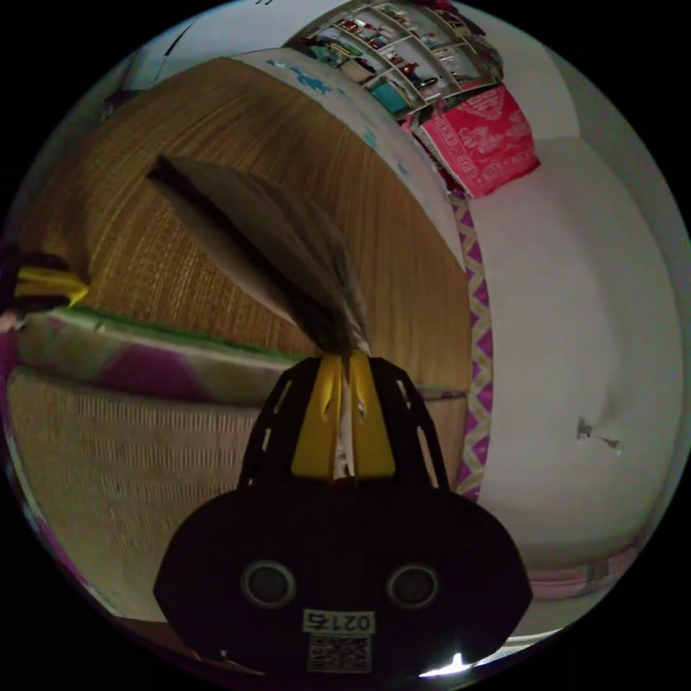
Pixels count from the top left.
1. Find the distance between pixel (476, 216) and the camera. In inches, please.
The distance from the camera to pixel (476, 216) is 54.8 in.
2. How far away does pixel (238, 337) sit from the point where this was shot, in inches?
Along the camera's viewing axis, pixel (238, 337) is 11.0 in out.
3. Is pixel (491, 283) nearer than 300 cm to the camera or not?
yes
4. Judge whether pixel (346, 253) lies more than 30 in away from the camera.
no
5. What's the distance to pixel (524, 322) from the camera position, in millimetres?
The range from the camera to pixel (524, 322) is 1126 mm.
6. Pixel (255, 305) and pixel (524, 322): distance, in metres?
The estimated distance from pixel (524, 322) to pixel (255, 305) is 1.654 m.
